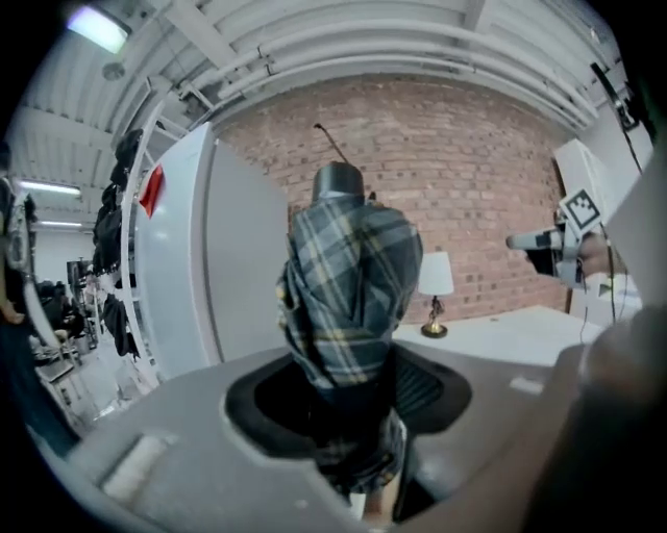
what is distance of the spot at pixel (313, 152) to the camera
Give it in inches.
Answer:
About 32.4 inches from the camera.
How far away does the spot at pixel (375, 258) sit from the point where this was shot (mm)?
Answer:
About 72 millimeters.
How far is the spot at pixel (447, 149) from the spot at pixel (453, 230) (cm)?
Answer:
Around 49.4 centimeters, point to point.
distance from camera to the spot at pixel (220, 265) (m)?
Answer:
It's roughly 0.375 meters from the lens.
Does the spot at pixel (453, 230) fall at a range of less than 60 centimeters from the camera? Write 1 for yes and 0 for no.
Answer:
0
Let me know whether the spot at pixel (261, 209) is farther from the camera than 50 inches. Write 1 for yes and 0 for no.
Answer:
0
